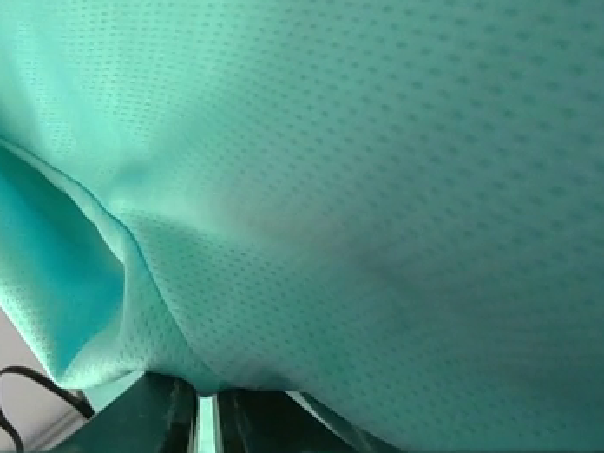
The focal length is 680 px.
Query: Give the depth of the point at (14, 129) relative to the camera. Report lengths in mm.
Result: approximately 157 mm
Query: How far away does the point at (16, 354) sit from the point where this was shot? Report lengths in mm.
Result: approximately 707 mm
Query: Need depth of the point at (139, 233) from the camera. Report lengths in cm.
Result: approximately 12 cm
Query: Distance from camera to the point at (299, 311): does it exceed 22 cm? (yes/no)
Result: no
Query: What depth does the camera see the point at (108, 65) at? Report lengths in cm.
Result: approximately 11 cm
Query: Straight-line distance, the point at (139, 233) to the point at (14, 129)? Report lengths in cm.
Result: approximately 6 cm
